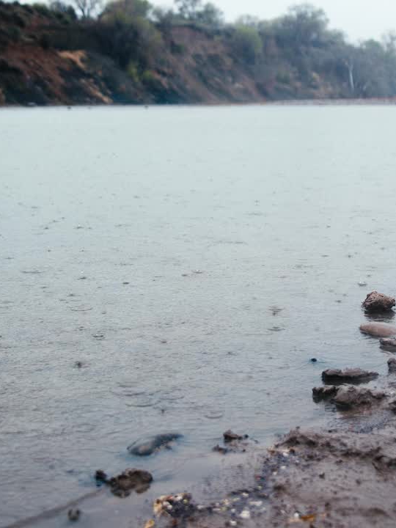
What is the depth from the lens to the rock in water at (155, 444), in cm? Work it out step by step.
Edges: (128, 453), (182, 435)
True span across the line of sight ≈ 28.5 cm
Span in the image = √((182 - 128)² + (453 - 435)²) = 57 px
Focal length ≈ 640 px
Depth = focal length · true span / span in the image = 640 · 28.5 / 57 = 320.0 cm
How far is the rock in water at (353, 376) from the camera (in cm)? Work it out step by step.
Edges: (320, 376), (378, 374)
True span across the line of sight ≈ 36.5 cm
Span in the image = √((378 - 320)² + (376 - 374)²) = 58 px
Depth = focal length · true span / span in the image = 640 · 36.5 / 58 = 402.8 cm
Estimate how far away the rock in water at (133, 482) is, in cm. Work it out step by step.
Edges: (107, 486), (153, 476)
True span across the line of sight ≈ 21.0 cm
Span in the image = √((153 - 107)² + (486 - 476)²) = 47 px
Depth = focal length · true span / span in the image = 640 · 21.0 / 47 = 286.0 cm
